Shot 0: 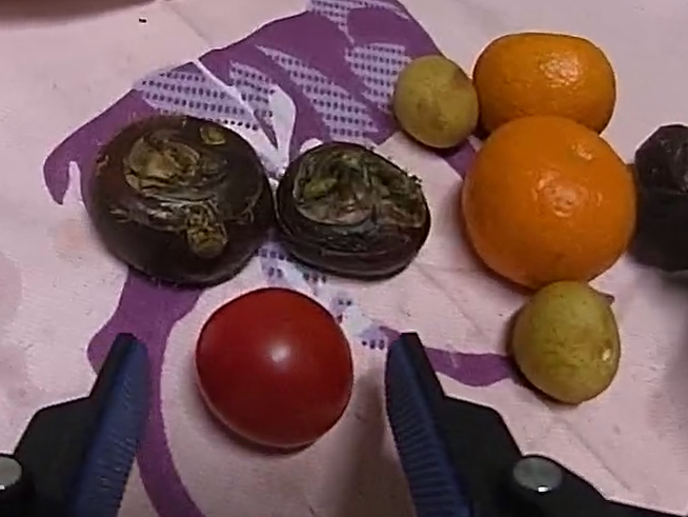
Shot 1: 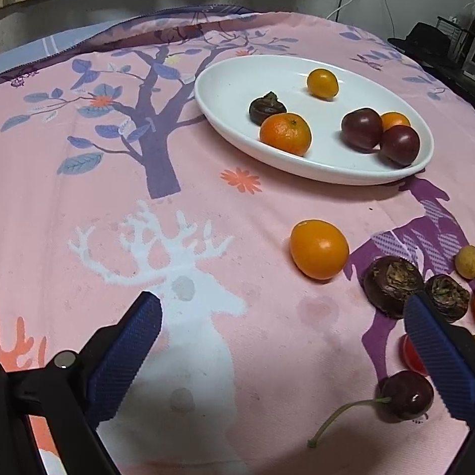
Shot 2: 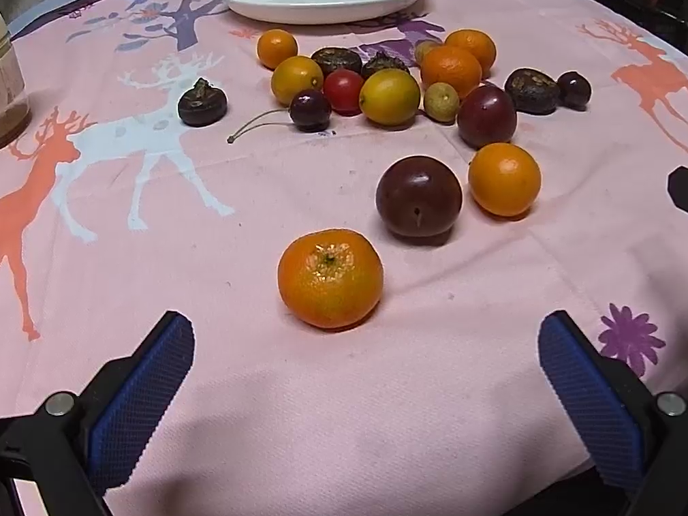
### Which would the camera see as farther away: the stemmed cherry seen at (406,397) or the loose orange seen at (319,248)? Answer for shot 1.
loose orange

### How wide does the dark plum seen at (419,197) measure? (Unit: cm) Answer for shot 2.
4.0

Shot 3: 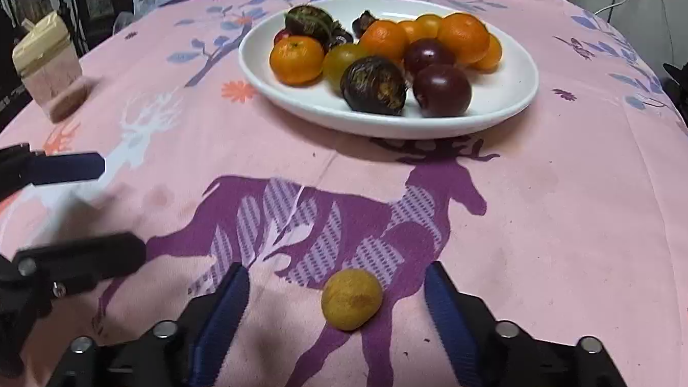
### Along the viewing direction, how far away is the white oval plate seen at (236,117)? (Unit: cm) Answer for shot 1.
29.7

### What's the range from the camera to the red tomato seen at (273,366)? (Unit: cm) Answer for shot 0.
11.3

